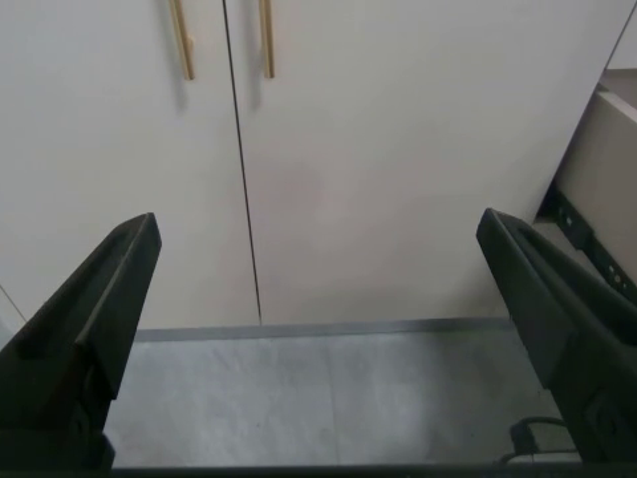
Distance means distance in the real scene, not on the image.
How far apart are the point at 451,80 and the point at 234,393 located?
56.7 centimetres

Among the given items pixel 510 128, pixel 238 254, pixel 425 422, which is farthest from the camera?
pixel 425 422

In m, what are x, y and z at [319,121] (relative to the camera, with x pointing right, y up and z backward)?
(-0.001, 0.121, -0.443)

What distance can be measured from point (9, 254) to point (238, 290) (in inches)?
12.17

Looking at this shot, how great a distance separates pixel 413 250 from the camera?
58.6cm

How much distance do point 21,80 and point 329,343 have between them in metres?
0.600

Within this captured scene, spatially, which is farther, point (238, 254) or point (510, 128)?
point (238, 254)

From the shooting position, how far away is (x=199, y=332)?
769 mm

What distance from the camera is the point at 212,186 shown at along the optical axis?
488 millimetres

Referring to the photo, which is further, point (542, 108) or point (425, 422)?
point (425, 422)

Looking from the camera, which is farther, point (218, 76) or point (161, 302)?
point (161, 302)

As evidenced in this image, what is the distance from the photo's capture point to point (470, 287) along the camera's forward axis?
25.43 inches

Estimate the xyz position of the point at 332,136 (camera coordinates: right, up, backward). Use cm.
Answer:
(1.3, 10.9, -45.7)

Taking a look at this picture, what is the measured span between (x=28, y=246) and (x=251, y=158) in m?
0.327

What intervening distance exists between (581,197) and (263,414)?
0.539 meters

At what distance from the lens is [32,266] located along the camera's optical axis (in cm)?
55.5

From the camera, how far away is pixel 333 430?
662 mm

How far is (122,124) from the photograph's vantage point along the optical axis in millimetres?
427

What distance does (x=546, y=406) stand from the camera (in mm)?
698

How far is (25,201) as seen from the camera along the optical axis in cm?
48.3

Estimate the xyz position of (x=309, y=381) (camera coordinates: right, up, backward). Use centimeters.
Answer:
(-1.6, -24.1, -72.2)

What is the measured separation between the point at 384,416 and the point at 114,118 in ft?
1.874

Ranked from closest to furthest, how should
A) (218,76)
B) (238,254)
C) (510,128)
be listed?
1. (218,76)
2. (510,128)
3. (238,254)
